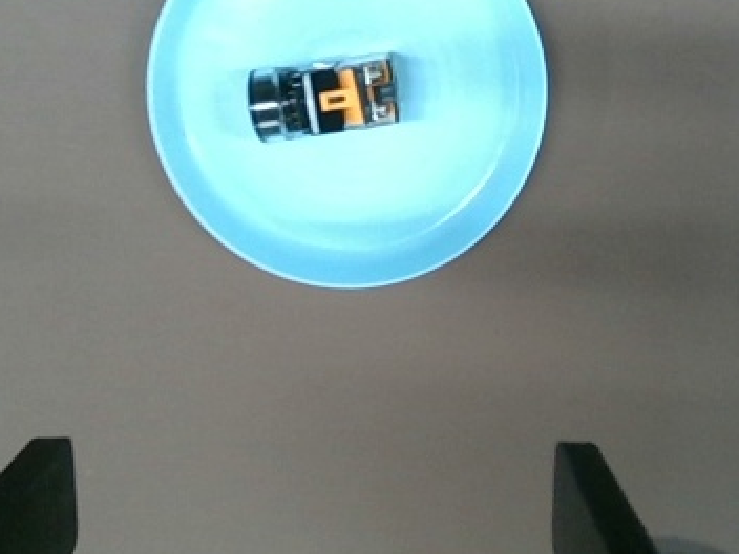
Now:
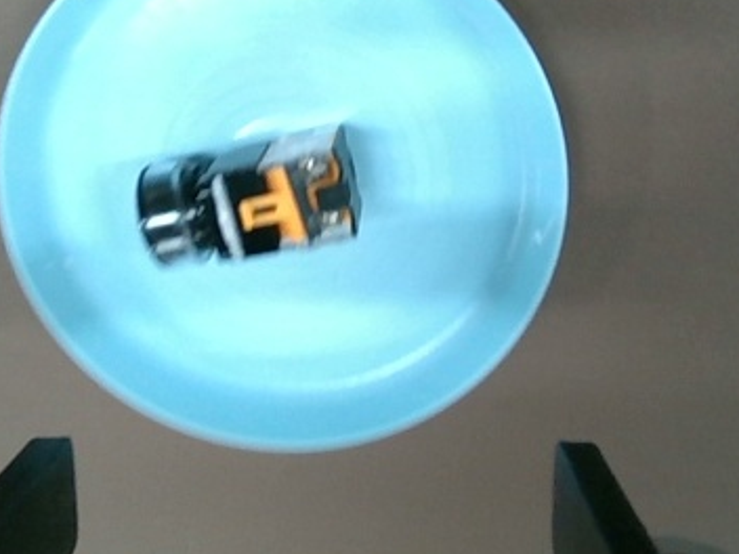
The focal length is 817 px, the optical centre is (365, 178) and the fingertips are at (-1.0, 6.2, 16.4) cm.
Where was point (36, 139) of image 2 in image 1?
[176, 49]
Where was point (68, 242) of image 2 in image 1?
[191, 127]
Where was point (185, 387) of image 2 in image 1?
[269, 239]
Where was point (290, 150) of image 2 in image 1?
[356, 61]
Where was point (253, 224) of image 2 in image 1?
[328, 108]
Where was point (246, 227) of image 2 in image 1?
[323, 110]
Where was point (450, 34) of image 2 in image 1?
out of view
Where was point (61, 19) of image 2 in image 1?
out of view
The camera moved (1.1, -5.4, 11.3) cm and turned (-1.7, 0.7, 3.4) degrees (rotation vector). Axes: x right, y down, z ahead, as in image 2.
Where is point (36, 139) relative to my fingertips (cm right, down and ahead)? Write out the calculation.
In image 1: (176, 49)
Lens distortion: small
With the camera's turn undone = (176, 49) rotated by (1.7, -0.7, -3.4) degrees = (156, 35)
Parallax in x = 156 - 36 = 120 px
Pixels from centre = 156 - 365 = -209 px
Depth = (focal length · move right - pixels from centre · move ahead) / parallax = (817 · 1.1 - (-209) · 11.3) / 120 = (898.7 - (-2361.7)) / 120 = 3260.4 / 120 = 27.2 cm
Right of the camera = (x - centre x) · depth / focal length = (36 - 365) · 27.2 / 817 = -11.0 cm
Down from the camera = (y - centre y) · depth / focal length = (139 - 178) · 27.2 / 817 = -1.3 cm
Offset = (right, down, depth) - fingertips = (-11.0, -1.3, 27.2) - (-1.0, 6.2, 16.4) = (-10.0, -7.5, 10.8) cm
Is that point where the fingertips would close? no
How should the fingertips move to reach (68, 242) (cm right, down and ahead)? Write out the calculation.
In image 1: (191, 127)
Lens distortion: small
With the camera's turn undone = (191, 127) rotated by (1.7, -0.7, -3.4) degrees = (177, 113)
Parallax in y = 113 - 242 = -129 px
Pixels from centre = 113 - 178 = -65 px
Depth = (focal length · move down - pixels from centre · move ahead) / parallax = (817 · (-5.4) - (-65) · 11.3) / (-129) = (-4411.8 - (-734.5)) / (-129) = -3677.3 / (-129) = 28.5 cm
Right of the camera = (x - centre x) · depth / focal length = (68 - 365) · 28.5 / 817 = -10.4 cm
Down from the camera = (y - centre y) · depth / focal length = (242 - 178) · 28.5 / 817 = 2.2 cm
Offset = (right, down, depth) - fingertips = (-10.4, 2.2, 28.5) - (-1.0, 6.2, 16.4) = (-9.4, -4.0, 12.1) cm
Is that point where the fingertips would close? no
